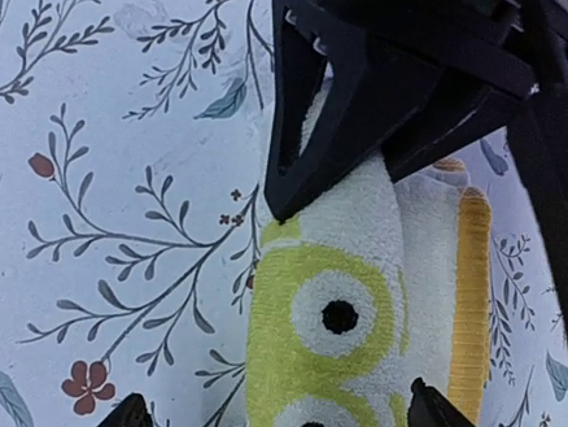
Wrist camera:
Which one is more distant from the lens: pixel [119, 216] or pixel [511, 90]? It would be pixel [119, 216].
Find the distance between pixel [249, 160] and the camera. Somewhere near 16.9 cm.
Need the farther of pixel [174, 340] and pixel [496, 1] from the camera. That would be pixel [174, 340].
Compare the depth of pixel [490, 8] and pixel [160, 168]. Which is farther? Pixel [160, 168] sits farther back.
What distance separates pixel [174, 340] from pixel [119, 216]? Around 4.7 cm, point to point.
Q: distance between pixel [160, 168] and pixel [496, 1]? Approximately 12.2 cm.
